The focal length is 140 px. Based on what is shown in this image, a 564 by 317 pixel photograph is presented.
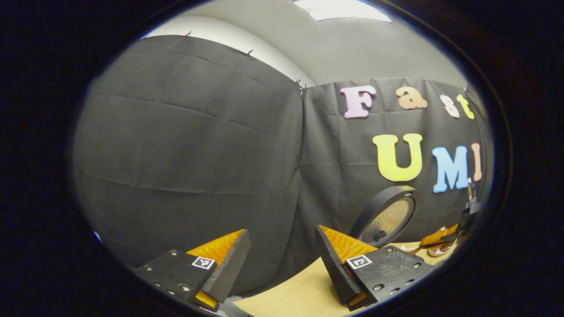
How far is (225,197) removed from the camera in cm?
63.1

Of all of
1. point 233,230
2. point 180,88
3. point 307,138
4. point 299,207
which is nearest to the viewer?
point 180,88

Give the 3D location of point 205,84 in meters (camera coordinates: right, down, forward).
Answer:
(-0.413, -0.464, 0.571)

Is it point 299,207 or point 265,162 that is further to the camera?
point 299,207

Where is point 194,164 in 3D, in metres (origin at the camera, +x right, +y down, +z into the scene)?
(-0.390, 0.020, 0.539)

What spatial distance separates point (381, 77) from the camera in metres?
0.789

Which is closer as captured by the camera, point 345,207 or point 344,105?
point 345,207

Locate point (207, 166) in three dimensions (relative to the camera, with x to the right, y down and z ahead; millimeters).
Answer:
(-344, 32, 585)

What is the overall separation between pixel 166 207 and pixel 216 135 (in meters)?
0.454

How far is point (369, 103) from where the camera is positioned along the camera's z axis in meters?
0.833

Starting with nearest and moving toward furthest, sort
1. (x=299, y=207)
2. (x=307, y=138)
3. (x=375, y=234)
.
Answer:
(x=375, y=234), (x=299, y=207), (x=307, y=138)

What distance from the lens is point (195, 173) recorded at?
53.9 cm

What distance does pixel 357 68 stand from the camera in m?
1.942

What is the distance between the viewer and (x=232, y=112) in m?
0.702

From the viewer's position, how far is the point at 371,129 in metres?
0.800

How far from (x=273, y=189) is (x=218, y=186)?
35.0 centimetres

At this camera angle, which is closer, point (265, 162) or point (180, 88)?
point (180, 88)

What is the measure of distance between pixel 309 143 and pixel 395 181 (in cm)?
68.3

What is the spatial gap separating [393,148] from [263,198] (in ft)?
2.884

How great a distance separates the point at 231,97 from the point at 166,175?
1.912 feet

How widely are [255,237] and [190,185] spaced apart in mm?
492

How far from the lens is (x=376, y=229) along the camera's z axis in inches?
11.25

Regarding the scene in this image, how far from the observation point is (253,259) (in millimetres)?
646
